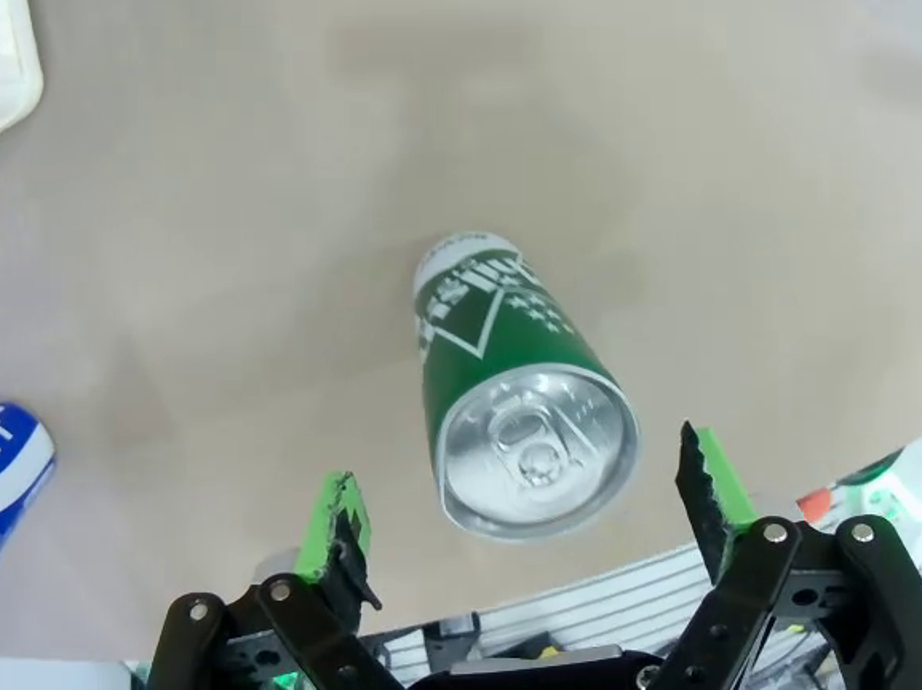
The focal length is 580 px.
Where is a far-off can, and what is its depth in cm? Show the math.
Pixel: (531, 422)
Edges: (424, 395), (607, 371)
Span in the image = sqrt((607 - 424)^2 + (395 - 371)^2) = 185 px
Real span: about 4.7 cm
Distance from the camera = focal length * real span / span in the image = 580 * 4.7 / 185 = 14.7 cm
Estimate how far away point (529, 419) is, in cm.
13.6
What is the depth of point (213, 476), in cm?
27.6
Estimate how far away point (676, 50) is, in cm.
23.8
